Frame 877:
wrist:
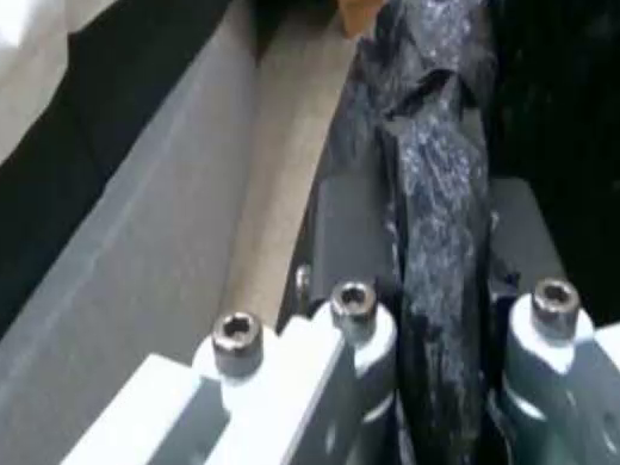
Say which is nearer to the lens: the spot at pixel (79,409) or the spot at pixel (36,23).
the spot at pixel (36,23)
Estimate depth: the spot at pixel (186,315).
66.4 centimetres
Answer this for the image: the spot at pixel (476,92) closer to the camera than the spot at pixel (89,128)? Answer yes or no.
yes
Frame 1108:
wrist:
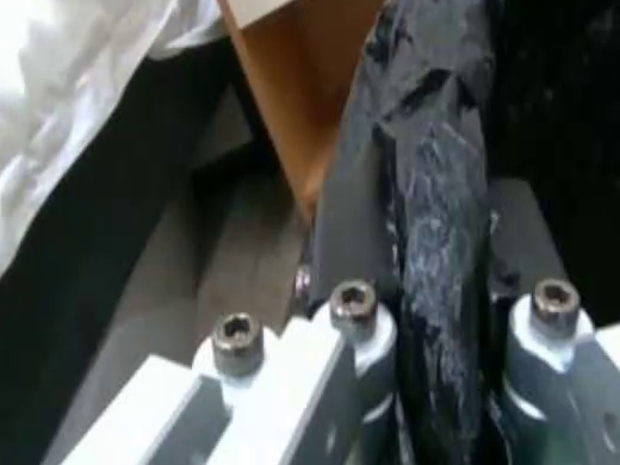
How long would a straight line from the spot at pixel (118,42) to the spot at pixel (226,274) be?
45.1 centimetres
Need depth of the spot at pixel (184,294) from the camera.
88.8 centimetres
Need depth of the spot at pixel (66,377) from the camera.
51.3 centimetres
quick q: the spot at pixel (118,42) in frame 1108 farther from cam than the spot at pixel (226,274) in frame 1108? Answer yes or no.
no
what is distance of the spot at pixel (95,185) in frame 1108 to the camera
59.1 centimetres
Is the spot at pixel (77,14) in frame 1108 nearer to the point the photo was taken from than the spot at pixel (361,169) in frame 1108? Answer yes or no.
no
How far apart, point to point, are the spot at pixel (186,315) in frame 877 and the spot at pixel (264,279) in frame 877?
13.1 centimetres
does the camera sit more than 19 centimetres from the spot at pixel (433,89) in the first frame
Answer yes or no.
no
